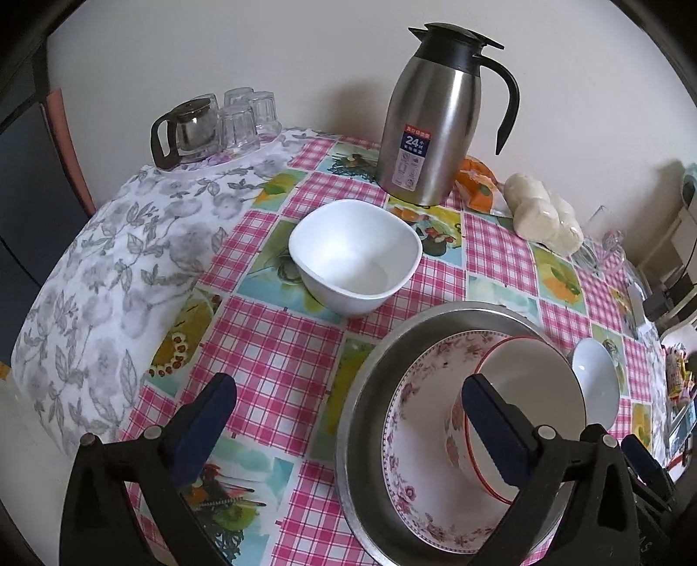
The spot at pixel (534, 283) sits 314 mm from the camera.
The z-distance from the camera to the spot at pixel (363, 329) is 254 mm.
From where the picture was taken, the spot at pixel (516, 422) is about 70 mm away.
